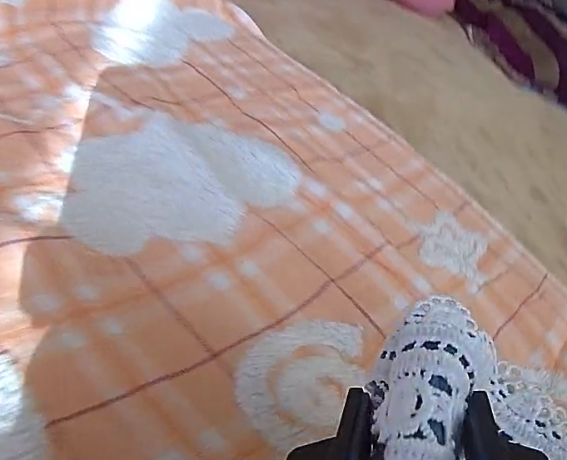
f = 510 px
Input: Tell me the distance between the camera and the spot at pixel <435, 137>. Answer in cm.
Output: It's about 44.5 cm away.
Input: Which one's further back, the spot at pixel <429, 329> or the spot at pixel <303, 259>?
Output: I think the spot at pixel <303, 259>.
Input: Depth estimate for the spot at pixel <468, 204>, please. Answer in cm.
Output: 36.4 cm.
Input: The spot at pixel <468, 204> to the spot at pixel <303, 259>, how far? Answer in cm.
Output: Roughly 17.1 cm.
